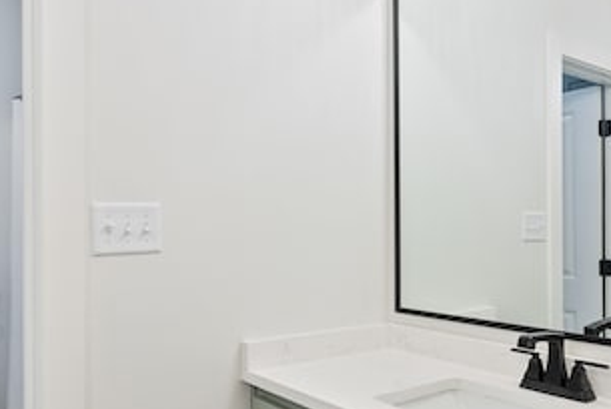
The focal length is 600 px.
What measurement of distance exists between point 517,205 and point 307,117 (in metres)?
0.62

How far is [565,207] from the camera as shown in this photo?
1503 mm

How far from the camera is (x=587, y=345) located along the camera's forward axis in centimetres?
139

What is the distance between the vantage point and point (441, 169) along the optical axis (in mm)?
1763

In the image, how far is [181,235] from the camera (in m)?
1.46

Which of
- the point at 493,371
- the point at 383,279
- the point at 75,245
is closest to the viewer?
the point at 75,245

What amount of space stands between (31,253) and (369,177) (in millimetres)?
1008

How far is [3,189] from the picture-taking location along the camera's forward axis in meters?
2.69

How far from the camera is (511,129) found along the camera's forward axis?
1.62 m

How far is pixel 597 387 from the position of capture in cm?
134

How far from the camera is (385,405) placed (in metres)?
1.26

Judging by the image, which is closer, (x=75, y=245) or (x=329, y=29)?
(x=75, y=245)

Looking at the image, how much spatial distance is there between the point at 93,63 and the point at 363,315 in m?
1.05

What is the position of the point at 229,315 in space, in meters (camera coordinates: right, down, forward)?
(-0.20, 0.29, 1.53)

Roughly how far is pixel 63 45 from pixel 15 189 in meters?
1.58

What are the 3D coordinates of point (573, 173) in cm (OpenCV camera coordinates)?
(65, -7, 148)

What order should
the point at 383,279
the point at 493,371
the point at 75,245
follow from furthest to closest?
the point at 383,279 → the point at 493,371 → the point at 75,245

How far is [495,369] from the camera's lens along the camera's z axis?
5.08ft

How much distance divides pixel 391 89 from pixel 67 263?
3.66 feet

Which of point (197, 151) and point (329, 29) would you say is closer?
point (197, 151)

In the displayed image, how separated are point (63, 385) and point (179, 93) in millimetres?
731

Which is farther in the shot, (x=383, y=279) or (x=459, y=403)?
(x=383, y=279)

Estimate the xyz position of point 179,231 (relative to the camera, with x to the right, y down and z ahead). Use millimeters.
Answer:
(-314, 69, 1454)
